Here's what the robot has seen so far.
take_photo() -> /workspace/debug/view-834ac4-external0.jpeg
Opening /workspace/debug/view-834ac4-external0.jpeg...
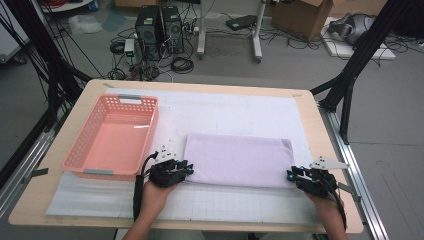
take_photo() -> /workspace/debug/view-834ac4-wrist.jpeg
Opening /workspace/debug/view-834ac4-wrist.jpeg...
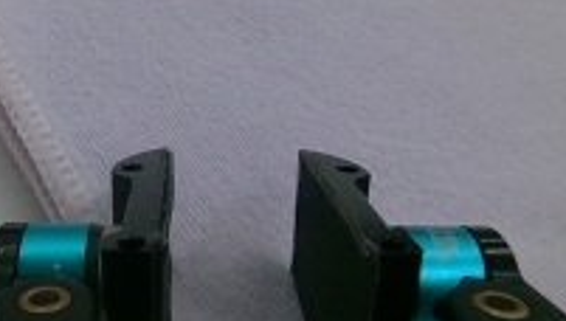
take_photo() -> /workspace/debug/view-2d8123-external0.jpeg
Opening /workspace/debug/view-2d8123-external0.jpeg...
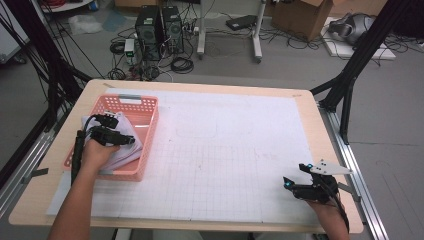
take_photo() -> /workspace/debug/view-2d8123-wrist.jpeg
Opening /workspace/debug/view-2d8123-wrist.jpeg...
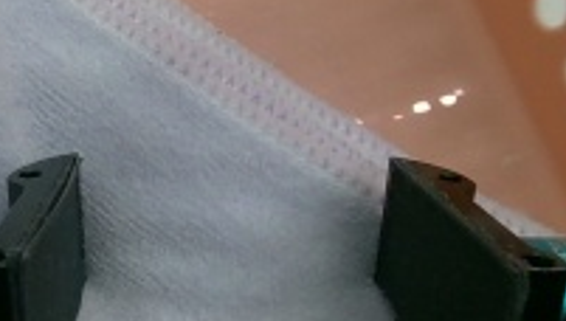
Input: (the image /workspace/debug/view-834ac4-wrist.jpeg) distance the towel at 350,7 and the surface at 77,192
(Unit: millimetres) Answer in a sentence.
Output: They're about 127 millimeters apart.
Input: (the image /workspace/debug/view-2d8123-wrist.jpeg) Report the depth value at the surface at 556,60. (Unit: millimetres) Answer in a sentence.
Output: The surface at 556,60 sits about 145 millimeters away.
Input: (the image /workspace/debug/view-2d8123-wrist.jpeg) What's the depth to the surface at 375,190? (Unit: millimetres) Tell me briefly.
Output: 115 millimeters.
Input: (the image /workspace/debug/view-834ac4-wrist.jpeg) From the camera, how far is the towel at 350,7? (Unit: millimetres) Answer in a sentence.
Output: The camera is 202 millimeters from the towel at 350,7.
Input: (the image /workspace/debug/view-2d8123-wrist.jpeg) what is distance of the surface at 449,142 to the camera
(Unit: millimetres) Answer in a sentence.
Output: I'd say 152 millimeters.
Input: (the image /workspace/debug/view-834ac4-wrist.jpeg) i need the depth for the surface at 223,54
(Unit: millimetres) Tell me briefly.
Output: About 168 millimeters from the camera.
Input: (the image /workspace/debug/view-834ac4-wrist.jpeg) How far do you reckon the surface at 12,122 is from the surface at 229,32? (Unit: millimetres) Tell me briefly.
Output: approx 87 millimeters
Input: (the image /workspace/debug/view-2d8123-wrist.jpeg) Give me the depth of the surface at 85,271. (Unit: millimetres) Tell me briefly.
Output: About 103 millimeters from the camera.
